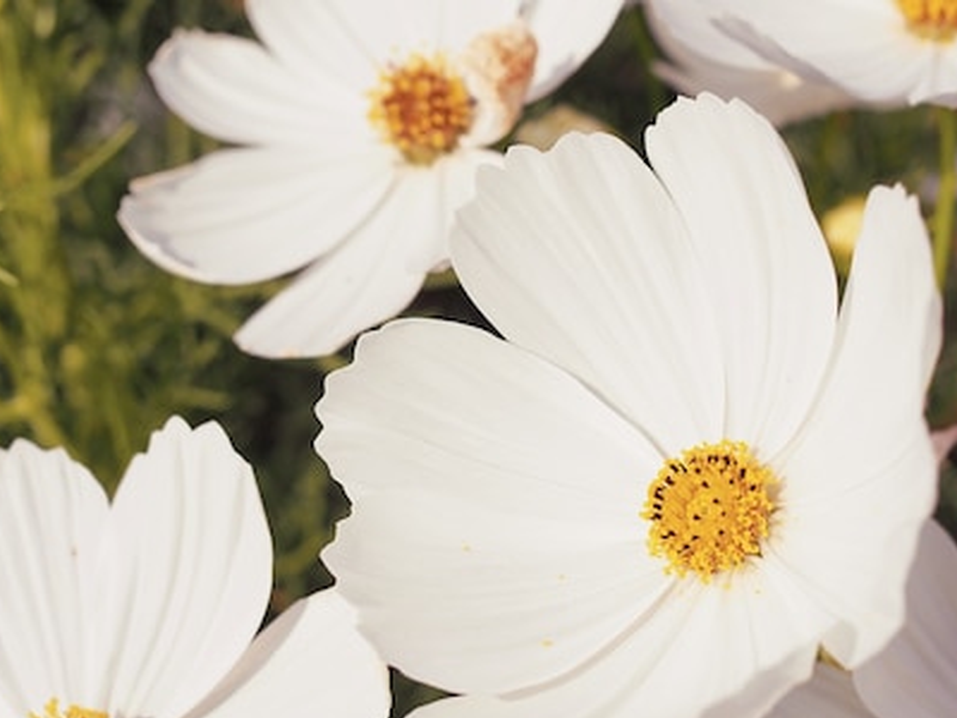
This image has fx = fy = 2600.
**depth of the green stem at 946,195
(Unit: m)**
About 0.30 m.

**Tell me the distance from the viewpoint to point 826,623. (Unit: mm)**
About 258 mm.

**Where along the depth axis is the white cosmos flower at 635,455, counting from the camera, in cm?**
About 29 cm.

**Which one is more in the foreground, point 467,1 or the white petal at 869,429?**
The white petal at 869,429.

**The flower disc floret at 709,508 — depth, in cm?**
About 27 cm.

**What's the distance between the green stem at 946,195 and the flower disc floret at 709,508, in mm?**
About 55 mm.

